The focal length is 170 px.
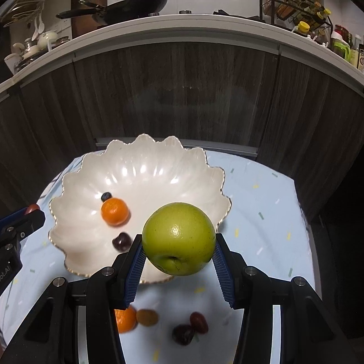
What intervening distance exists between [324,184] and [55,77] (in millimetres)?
1105

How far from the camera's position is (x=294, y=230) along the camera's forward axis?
9.77 inches

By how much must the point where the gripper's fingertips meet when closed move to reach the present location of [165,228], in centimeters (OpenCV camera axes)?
(-0.7, -1.9, -3.6)

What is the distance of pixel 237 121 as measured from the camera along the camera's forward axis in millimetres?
467

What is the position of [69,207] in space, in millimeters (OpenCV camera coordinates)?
(-194, 41, 252)

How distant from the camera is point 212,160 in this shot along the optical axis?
0.387 m

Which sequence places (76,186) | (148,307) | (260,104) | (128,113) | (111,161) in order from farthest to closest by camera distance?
(128,113) > (260,104) > (111,161) > (76,186) > (148,307)

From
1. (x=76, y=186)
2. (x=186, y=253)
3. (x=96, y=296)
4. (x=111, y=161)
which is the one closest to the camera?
(x=96, y=296)

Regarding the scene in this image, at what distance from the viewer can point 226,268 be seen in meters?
0.076

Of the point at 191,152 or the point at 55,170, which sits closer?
the point at 191,152

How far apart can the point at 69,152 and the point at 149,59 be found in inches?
21.04

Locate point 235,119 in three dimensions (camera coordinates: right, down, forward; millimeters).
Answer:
(156, -183, 465)

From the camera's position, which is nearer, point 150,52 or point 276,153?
point 150,52

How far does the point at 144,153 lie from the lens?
0.338 metres

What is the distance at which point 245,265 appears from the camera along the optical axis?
0.249 ft

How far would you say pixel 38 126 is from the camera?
54.8cm

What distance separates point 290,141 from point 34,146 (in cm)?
107.5

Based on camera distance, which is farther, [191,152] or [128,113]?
[128,113]

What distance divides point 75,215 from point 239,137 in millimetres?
482

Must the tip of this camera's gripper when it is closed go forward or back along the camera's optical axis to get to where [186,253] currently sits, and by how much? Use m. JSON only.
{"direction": "back", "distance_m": 0.040}

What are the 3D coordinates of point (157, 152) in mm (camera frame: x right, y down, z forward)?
(-49, -58, 336)

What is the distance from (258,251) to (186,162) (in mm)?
200

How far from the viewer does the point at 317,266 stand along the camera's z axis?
1.734ft

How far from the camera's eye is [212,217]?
0.775 feet

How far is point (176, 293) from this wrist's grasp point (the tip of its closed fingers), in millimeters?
127

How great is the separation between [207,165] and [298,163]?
0.442 meters

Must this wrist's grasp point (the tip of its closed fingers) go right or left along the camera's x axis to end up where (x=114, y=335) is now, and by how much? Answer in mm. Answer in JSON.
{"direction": "left", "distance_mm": 20}
